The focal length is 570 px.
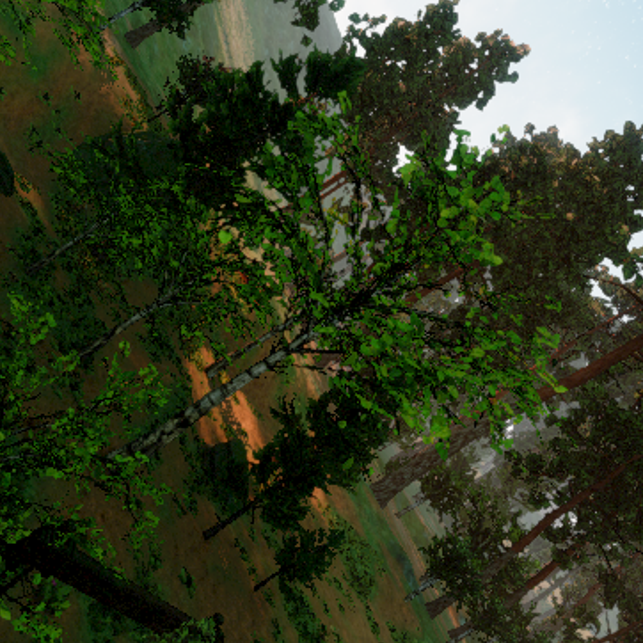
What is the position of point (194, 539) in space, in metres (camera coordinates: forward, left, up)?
(19.46, 4.18, -7.05)

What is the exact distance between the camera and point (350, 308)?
52.2 feet

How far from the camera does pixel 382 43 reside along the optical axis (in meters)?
42.3

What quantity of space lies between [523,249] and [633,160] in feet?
41.4

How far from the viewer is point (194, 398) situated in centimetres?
2612

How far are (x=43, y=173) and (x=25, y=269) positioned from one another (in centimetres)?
833

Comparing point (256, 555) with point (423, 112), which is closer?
point (256, 555)

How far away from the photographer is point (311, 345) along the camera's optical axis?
179 feet

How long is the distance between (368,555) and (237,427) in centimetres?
1311

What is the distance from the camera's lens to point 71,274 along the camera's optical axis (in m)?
21.3

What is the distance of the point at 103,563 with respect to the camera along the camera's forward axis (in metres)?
7.40

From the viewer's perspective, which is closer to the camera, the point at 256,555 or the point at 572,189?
the point at 256,555

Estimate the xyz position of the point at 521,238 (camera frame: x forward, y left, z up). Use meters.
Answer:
(50.57, -17.95, 7.61)

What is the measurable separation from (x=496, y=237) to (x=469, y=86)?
16.0m

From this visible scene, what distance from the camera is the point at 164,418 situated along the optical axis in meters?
21.0

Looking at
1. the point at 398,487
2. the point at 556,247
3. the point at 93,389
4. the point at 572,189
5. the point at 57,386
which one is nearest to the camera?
the point at 57,386

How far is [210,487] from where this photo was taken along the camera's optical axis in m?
22.6

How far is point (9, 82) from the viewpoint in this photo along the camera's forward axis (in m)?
22.7

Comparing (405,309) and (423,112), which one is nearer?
(405,309)

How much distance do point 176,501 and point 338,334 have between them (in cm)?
979

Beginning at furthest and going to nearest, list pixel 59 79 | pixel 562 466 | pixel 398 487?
pixel 398 487 > pixel 562 466 > pixel 59 79

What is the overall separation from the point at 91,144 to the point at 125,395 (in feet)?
59.3

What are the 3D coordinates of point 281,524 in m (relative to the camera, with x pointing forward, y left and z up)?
(20.21, 1.37, -6.85)
